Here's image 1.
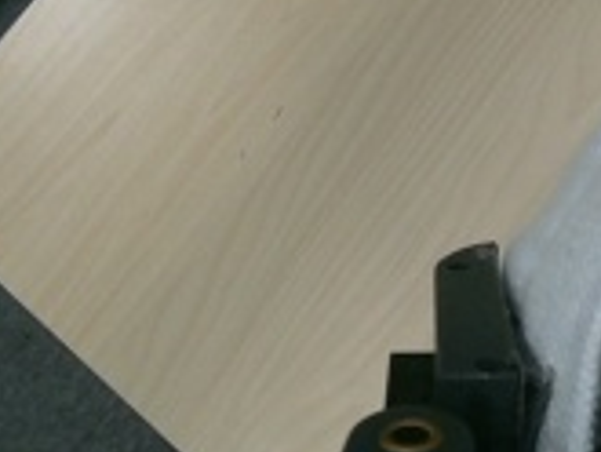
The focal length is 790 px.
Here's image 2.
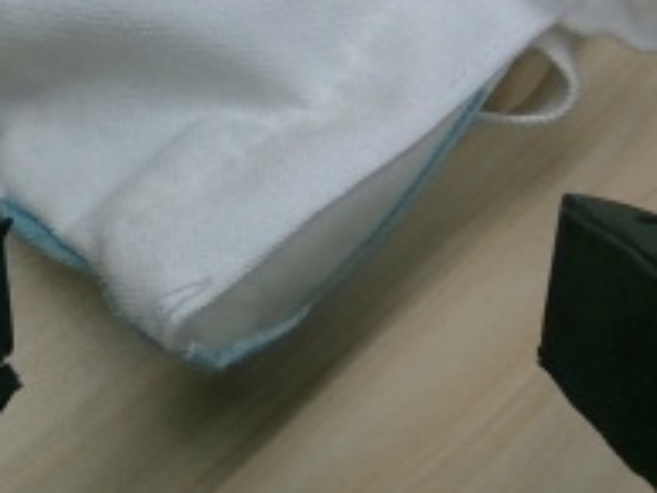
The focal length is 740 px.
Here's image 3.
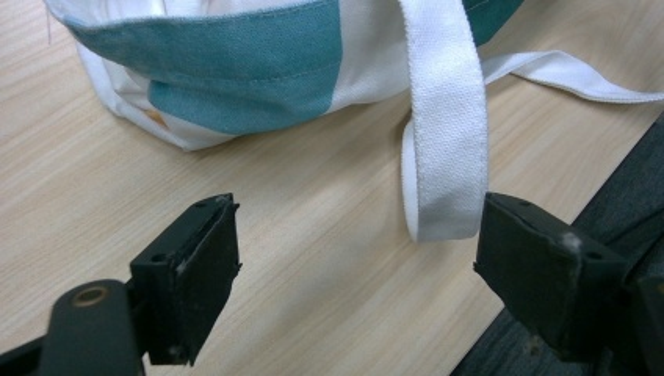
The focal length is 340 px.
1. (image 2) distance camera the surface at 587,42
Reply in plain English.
It's 19.5 centimetres away.
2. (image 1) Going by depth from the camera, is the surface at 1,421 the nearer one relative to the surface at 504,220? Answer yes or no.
no
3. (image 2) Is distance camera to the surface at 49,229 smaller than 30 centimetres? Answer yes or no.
yes
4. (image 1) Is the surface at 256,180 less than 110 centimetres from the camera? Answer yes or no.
yes
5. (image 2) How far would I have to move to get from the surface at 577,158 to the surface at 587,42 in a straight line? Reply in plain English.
My estimate is 3.3 centimetres.
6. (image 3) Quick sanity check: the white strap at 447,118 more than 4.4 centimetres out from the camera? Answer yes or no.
yes
